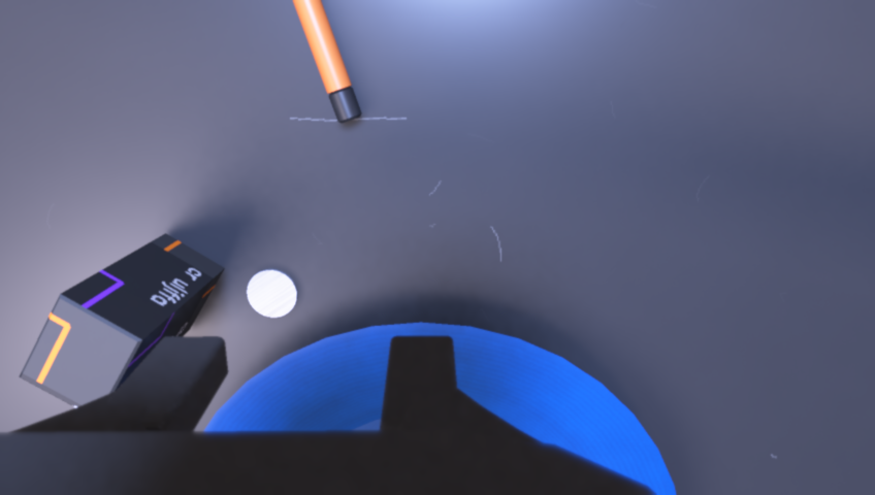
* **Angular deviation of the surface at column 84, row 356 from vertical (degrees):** 90
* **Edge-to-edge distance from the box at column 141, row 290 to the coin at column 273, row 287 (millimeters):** 11
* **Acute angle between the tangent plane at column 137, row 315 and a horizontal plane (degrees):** 90
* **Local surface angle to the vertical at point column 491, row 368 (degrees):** 75
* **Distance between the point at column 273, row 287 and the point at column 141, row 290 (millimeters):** 55
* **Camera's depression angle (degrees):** 74
